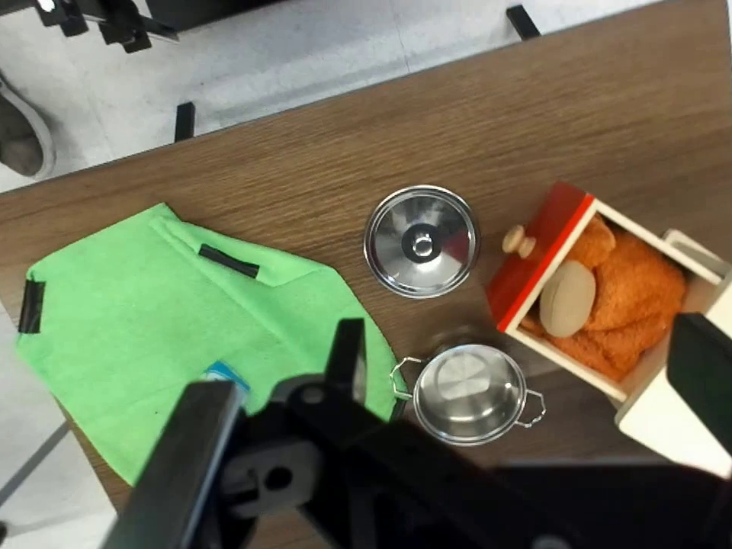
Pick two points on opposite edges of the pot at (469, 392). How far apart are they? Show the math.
Actual size ~ 9.7 cm
Opposite edges: (457, 345), (480, 444)
Size in pixels = sqrt((480 - 457)**2 + (444 - 345)**2) = 102 px
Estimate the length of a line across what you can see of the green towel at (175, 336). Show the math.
Actual size ~ 27.8 cm
Opposite edges: (36, 373), (351, 290)
Size in pixels = sqrt((351 - 36)**2 + (373 - 290)**2) = 326 px
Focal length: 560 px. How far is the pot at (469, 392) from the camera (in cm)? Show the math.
Depth = focal length * actual size / size in pixels = 560 * 9.7 / 102 = 53.3 cm
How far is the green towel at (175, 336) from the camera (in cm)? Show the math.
Depth = focal length * actual size / size in pixels = 560 * 27.8 / 326 = 47.8 cm
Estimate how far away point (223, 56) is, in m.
1.104
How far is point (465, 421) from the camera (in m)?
0.522
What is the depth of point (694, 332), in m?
0.148
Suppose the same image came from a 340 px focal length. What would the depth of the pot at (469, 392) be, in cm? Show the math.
Depth = focal length * actual size / size in pixels = 340 * 9.7 / 102 = 32.3 cm
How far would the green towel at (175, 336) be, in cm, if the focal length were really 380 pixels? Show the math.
Depth = focal length * actual size / size in pixels = 380 * 27.8 / 326 = 32.4 cm
